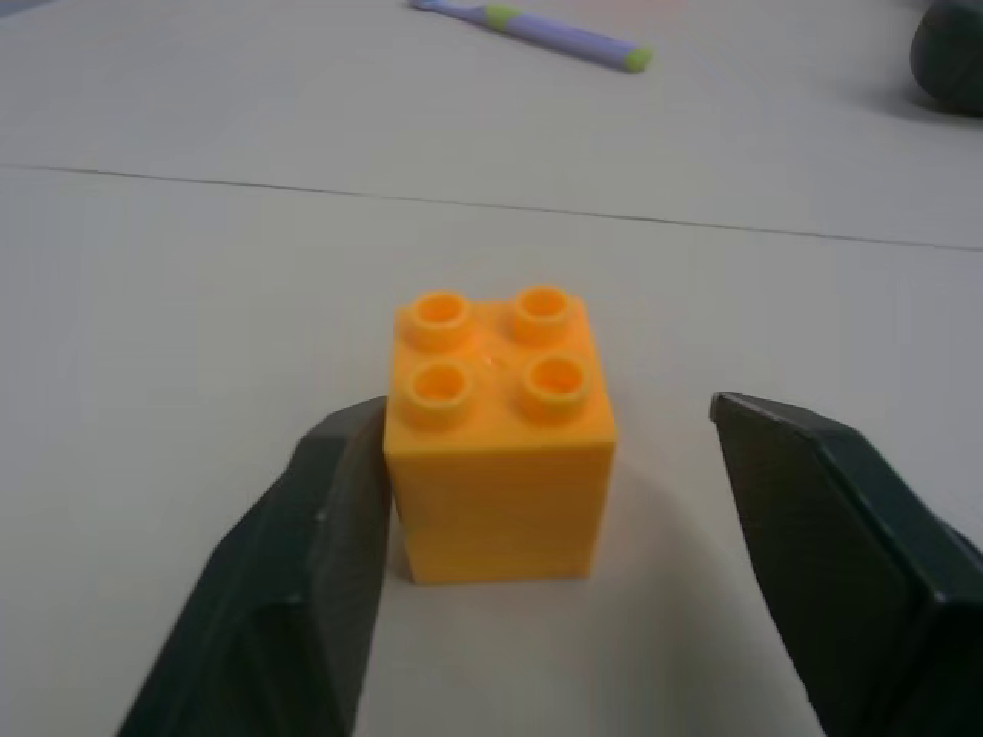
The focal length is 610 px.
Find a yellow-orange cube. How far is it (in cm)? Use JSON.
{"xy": [498, 436], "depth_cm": 8.1}
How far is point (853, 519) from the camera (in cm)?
6.2
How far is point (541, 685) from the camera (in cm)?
9.2
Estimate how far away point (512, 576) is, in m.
0.105
